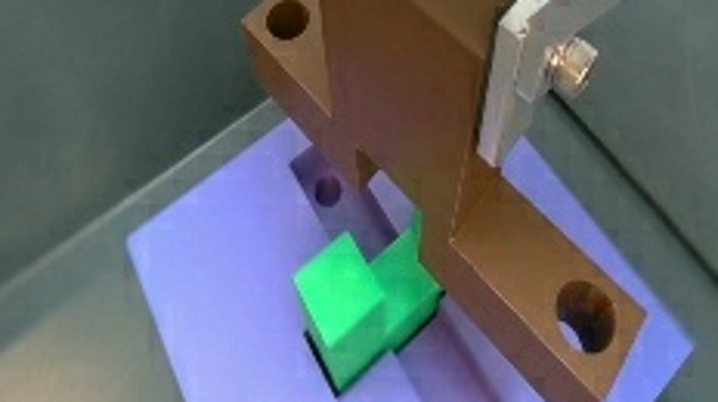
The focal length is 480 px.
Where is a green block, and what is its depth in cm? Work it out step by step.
Position in the image: (341, 298)
Edge pixels: (318, 257), (370, 362)
Apparent span = √((370 − 318)² + (362 − 257)²) = 117 px
Actual span ≈ 5.6 cm
Depth = focal length × actual span / apparent span = 480 × 5.6 / 117 = 23.0 cm
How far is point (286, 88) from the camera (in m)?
0.211
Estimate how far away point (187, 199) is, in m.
0.289
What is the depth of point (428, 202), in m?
0.164
